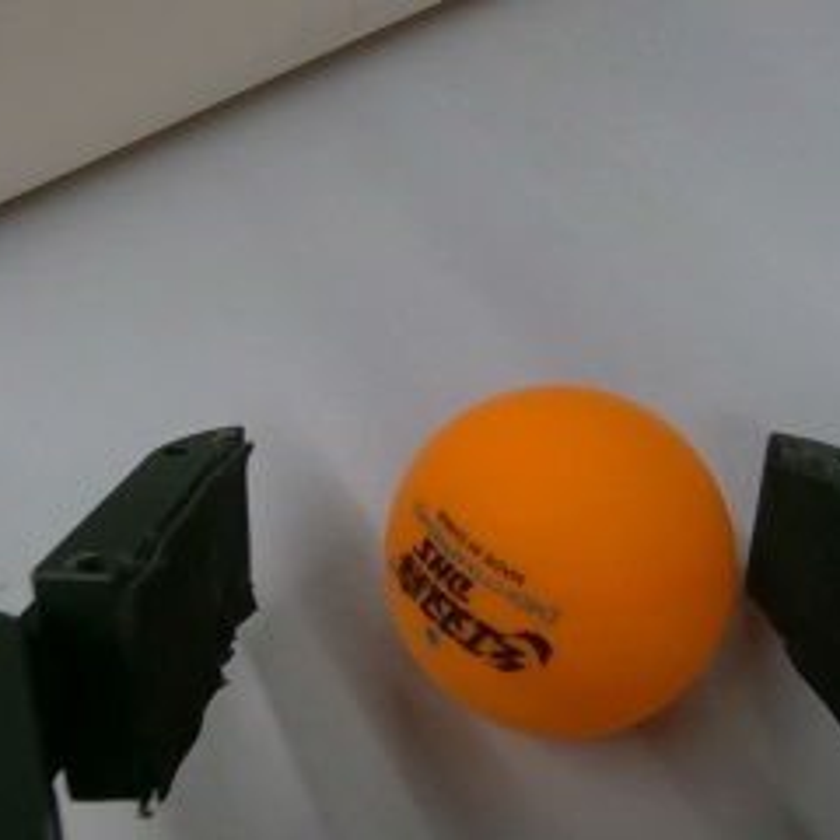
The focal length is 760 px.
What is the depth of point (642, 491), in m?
0.076
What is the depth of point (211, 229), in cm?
14.9
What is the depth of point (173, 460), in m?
0.081
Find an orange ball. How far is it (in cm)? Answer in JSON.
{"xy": [561, 554], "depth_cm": 7.3}
